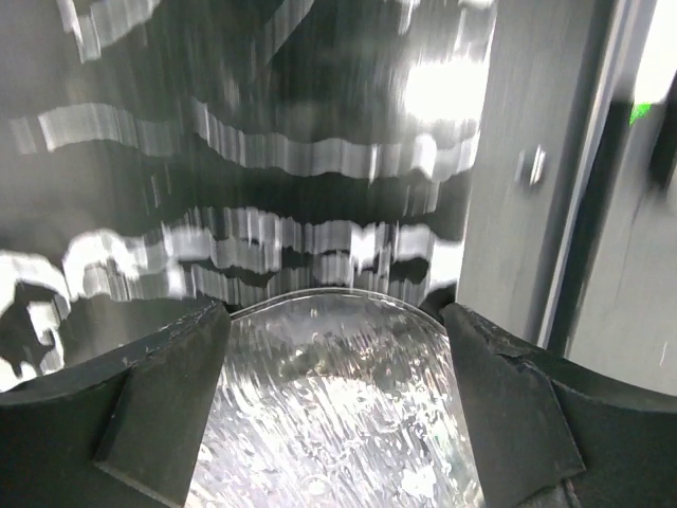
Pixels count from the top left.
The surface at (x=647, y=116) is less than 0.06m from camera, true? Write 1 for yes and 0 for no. 0
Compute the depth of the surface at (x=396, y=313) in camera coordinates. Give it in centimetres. Approx. 15.4cm
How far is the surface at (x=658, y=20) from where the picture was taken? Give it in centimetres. Approx. 11.1cm
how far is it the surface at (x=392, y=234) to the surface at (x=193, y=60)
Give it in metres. Approx. 0.082m
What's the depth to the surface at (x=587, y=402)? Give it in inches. Approx. 2.5in
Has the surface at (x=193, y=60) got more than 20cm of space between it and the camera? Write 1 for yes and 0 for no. 0
